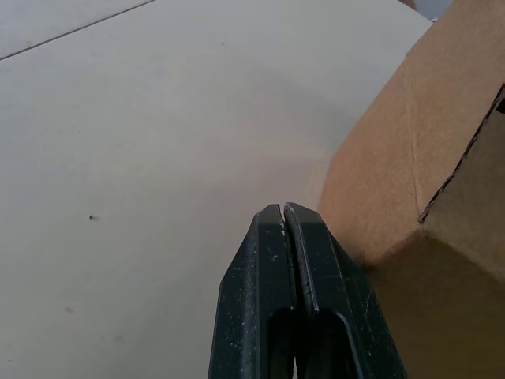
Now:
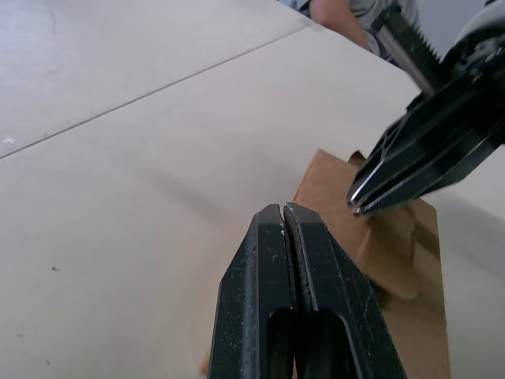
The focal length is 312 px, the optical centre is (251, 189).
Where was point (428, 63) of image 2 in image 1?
out of view
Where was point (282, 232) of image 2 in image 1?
on the gripper
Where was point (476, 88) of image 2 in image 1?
out of view
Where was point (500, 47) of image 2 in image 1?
out of view
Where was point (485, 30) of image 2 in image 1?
out of view
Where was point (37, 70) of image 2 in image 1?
out of view
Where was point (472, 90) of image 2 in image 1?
out of view
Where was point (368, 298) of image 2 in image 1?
on the gripper
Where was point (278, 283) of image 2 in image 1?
on the gripper
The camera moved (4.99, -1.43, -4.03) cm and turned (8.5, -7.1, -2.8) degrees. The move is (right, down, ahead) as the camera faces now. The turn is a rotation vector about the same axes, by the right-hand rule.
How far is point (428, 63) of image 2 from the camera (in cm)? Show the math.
In image 1: out of view, so can't triangulate
Depth ≈ 13.6 cm
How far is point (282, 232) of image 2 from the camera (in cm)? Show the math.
In image 1: it moves with the camera, so can't triangulate
Depth ≈ 7.3 cm
